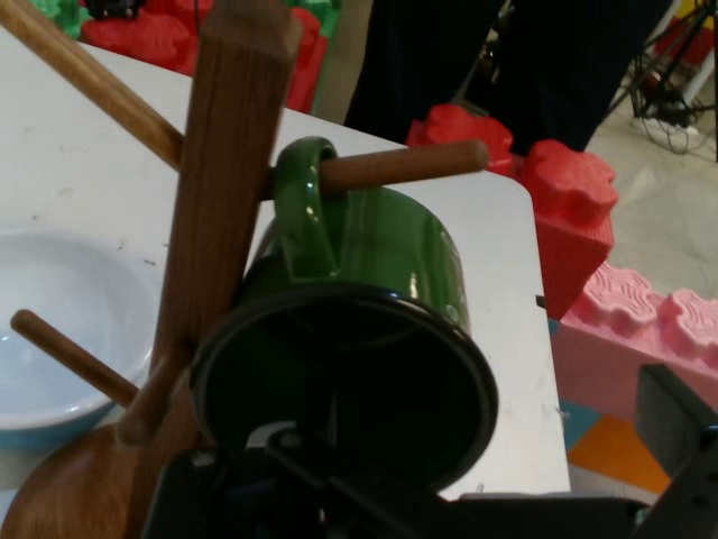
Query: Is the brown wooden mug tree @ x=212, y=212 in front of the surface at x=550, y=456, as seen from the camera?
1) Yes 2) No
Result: 1
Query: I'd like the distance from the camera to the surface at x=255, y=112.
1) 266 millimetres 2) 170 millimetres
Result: 2
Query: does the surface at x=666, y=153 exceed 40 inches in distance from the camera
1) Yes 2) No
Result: 1
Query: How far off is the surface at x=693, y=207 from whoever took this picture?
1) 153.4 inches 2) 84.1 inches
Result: 2
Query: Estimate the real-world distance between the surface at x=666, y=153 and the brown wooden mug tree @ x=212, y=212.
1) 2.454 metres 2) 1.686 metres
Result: 1
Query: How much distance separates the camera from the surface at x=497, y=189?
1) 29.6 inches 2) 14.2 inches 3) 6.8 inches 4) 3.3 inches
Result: 1
